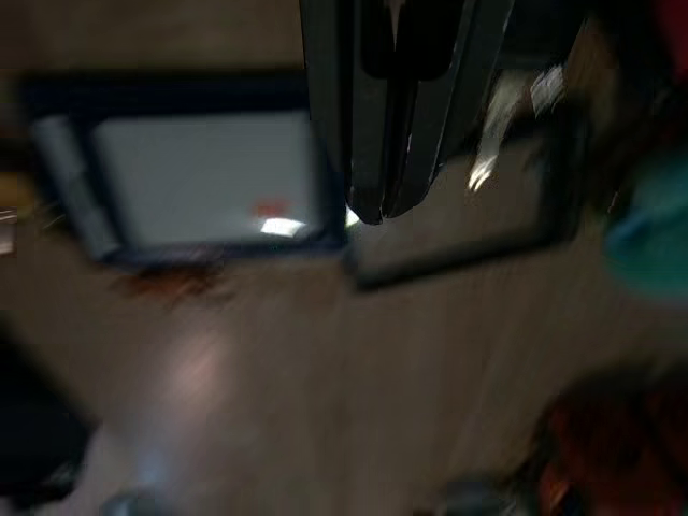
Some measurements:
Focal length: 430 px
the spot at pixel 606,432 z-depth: 335 mm.
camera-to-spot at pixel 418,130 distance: 75 mm.
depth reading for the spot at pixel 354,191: 91 mm.
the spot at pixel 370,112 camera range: 72 mm.
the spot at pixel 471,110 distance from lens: 72 mm.
